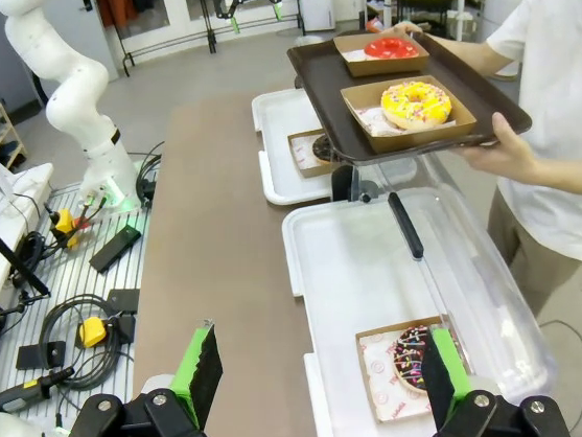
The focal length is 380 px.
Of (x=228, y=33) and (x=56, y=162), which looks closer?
(x=56, y=162)

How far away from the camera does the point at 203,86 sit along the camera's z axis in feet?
10.110

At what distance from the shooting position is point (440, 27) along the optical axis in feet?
9.021

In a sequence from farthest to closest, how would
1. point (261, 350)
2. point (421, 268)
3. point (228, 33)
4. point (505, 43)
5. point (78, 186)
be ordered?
point (228, 33), point (78, 186), point (505, 43), point (421, 268), point (261, 350)

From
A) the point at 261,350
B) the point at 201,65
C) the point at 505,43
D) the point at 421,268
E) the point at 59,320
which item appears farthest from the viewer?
the point at 201,65

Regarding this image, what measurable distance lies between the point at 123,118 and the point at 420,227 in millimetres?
2940

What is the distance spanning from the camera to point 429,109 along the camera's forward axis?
18.97 inches

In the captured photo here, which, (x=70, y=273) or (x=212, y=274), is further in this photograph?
(x=70, y=273)

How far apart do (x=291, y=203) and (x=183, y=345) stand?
31.8 centimetres

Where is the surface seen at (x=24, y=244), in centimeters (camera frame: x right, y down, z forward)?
(-77.2, 6.6, 90.4)

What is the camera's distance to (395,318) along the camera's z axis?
525mm

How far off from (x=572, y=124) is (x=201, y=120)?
894mm

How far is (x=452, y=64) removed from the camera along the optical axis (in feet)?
1.969

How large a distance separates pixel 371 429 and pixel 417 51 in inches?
23.78

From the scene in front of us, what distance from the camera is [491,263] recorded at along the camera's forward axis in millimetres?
535

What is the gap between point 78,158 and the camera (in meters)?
2.632

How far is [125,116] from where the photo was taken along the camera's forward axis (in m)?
2.932

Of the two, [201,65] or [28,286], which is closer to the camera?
[28,286]

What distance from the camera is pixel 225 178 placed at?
814 millimetres

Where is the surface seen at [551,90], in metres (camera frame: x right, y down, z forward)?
(0.445, -0.226, 0.517)

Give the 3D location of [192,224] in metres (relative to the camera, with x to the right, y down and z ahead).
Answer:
(-0.194, 0.011, 0.729)

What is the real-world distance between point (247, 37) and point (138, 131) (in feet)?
6.142

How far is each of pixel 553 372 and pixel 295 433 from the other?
0.358 meters
